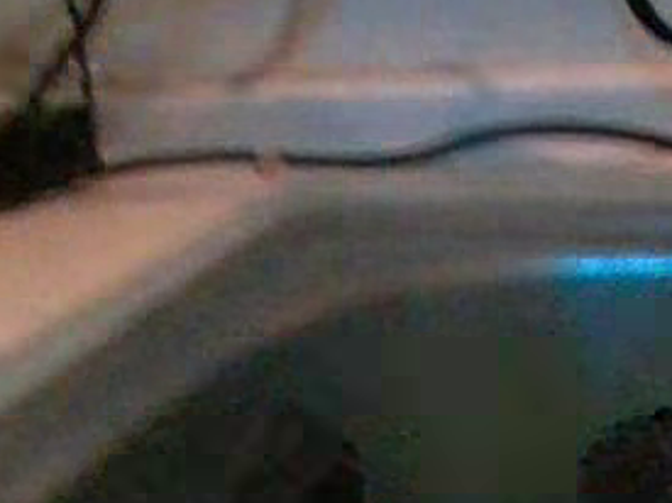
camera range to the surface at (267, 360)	293 millimetres
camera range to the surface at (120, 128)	467 millimetres
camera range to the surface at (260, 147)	443 millimetres
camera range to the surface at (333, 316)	308 millimetres
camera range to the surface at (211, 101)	451 millimetres
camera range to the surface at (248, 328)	298 millimetres
